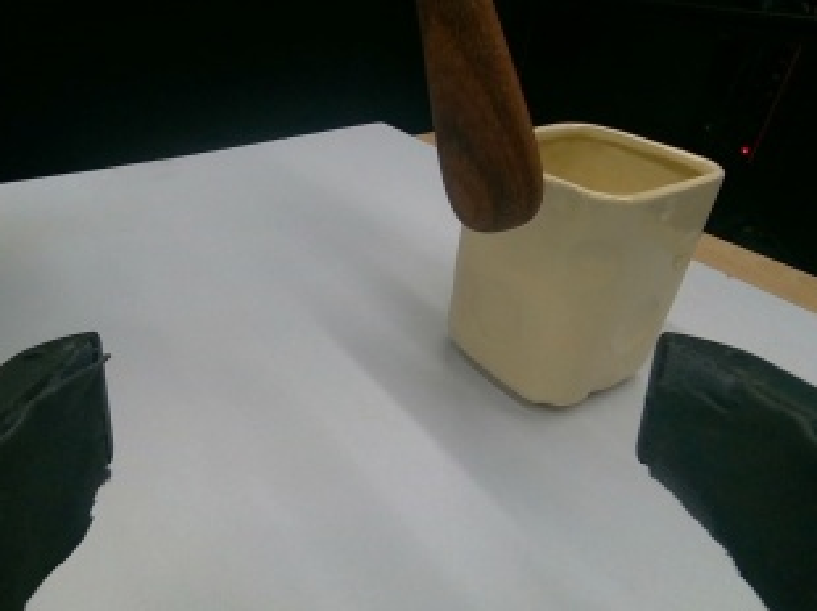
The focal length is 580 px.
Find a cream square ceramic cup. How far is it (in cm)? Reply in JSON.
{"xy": [570, 280], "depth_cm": 22.8}
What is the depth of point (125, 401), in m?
0.27
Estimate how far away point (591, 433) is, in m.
0.26
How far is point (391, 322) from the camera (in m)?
0.33
